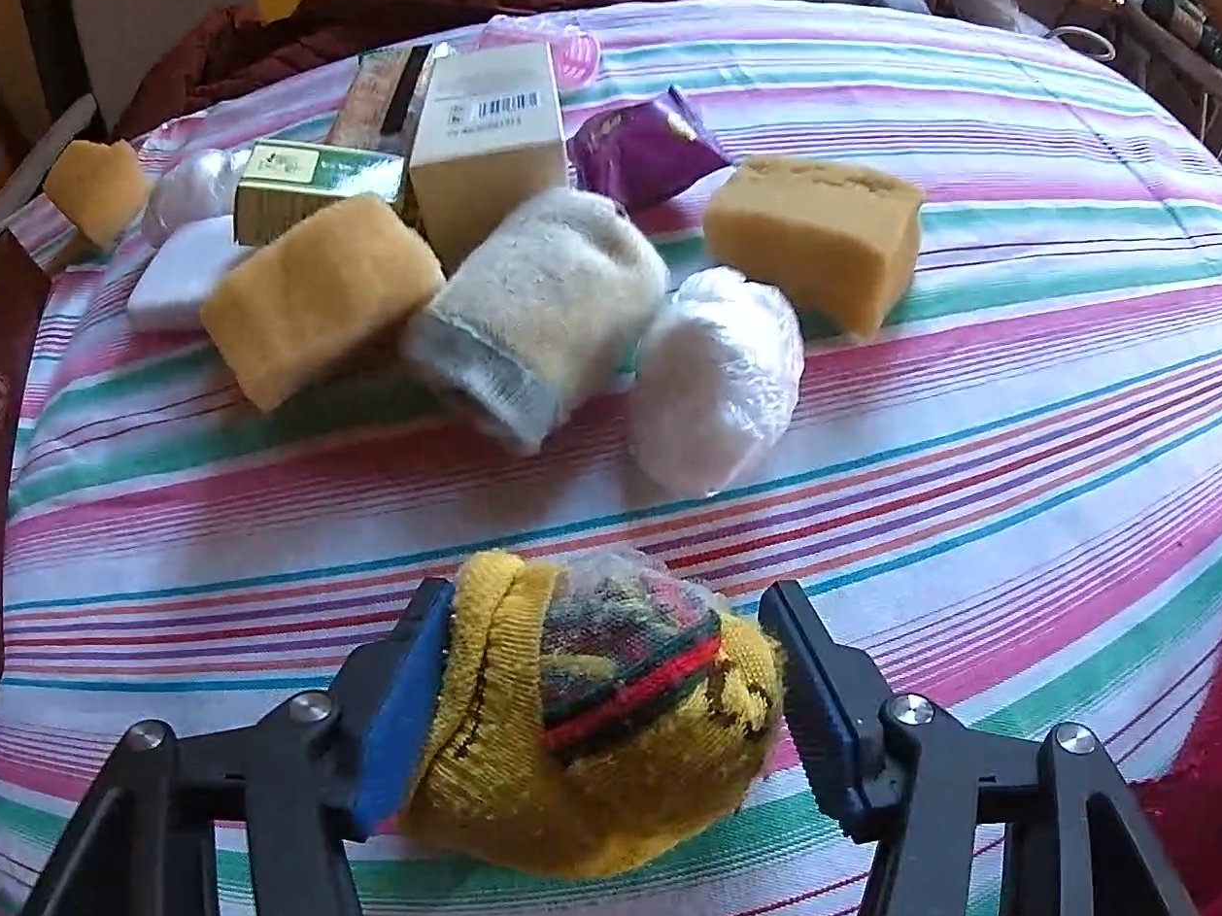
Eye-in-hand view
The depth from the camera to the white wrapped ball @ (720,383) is 6 inches.
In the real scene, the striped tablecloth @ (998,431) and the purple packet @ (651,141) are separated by 6 inches, point to point.
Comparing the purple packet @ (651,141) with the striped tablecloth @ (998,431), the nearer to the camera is the striped tablecloth.
